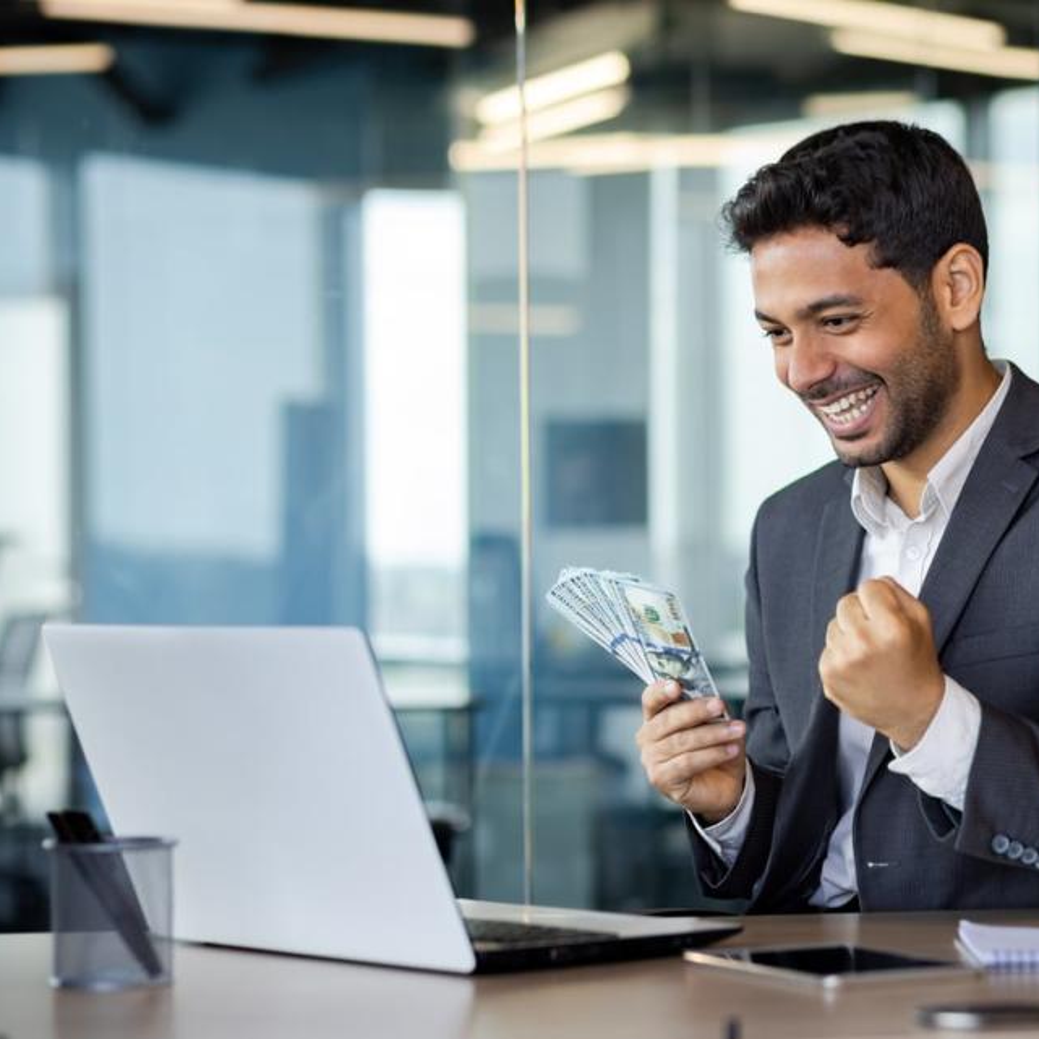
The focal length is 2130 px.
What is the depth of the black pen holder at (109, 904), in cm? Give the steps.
Endpoints: (109, 839), (109, 990)
Physical size ≈ 11.7 cm
Size in pixels = 990 − 839 = 151 px
Depth = focal length × physical size ÷ size in pixels = 2130 × 11.7 ÷ 151 = 165.0 cm
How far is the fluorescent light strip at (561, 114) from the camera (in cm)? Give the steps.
Endpoints: (477, 141), (628, 93)
Physical size ≈ 35.1 cm
Size in pixels = √((628 − 477)² + (141 − 93)²) = 158 px
Depth = focal length × physical size ÷ size in pixels = 2130 × 35.1 ÷ 158 = 473.2 cm
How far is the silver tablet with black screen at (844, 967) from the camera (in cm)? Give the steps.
Endpoints: (684, 954), (969, 972)
Physical size ≈ 21.8 cm
Size in pixels = √((969 − 684)² + (972 − 954)²) = 286 px
Depth = focal length × physical size ÷ size in pixels = 2130 × 21.8 ÷ 286 = 162.4 cm
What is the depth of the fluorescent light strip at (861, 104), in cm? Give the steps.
Endpoints: (802, 109), (920, 102)
Physical size ≈ 27.3 cm
Size in pixels = √((920 − 802)² + (109 − 102)²) = 118 px
Depth = focal length × physical size ÷ size in pixels = 2130 × 27.3 ÷ 118 = 492.8 cm
